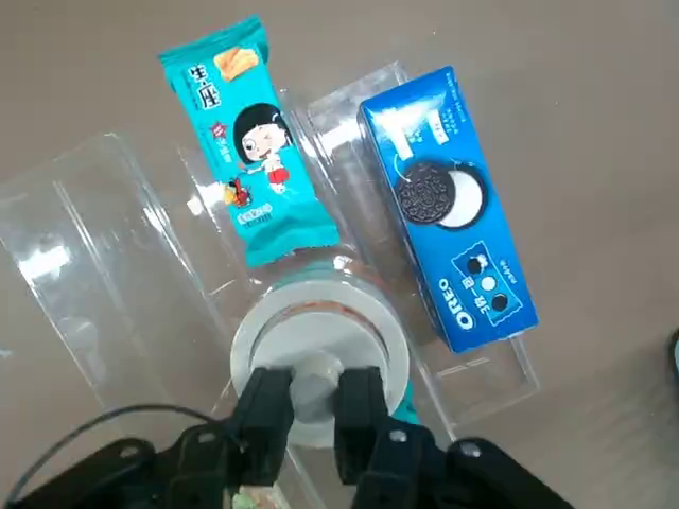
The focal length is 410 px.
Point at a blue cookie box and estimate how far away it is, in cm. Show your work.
Location: (472, 281)
Opposite edges: (403, 85), (492, 340)
Apparent span = √((492 - 403)² + (340 - 85)²) = 270 px
Physical span ≈ 17.2 cm
Distance from the camera = focal length × physical span / apparent span = 410 × 17.2 / 270 = 26.1 cm
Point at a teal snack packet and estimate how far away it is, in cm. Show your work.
Location: (218, 74)
Opposite edges: (208, 36), (293, 248)
Apparent span = √((293 - 208)² + (248 - 36)²) = 228 px
Physical span ≈ 11.7 cm
Distance from the camera = focal length × physical span / apparent span = 410 × 11.7 / 228 = 21.0 cm
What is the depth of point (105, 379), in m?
0.36
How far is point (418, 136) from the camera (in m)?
0.25
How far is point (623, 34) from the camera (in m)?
0.33
